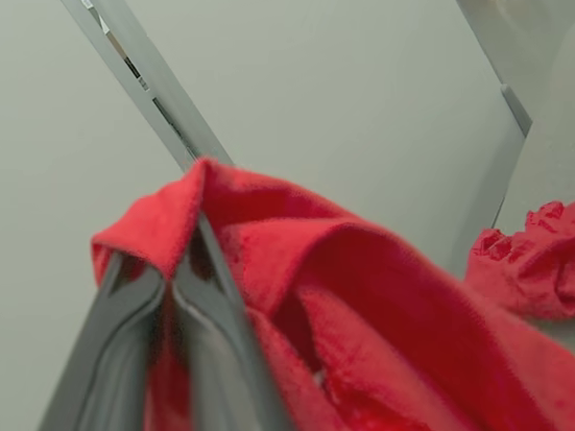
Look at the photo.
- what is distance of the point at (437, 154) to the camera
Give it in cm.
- Roughly 117.6 cm.
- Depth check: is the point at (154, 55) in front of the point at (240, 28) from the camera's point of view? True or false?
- True
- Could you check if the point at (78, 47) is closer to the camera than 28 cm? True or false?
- False
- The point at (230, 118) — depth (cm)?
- 78.7 cm from the camera.
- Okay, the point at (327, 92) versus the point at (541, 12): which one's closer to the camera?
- The point at (327, 92) is closer.
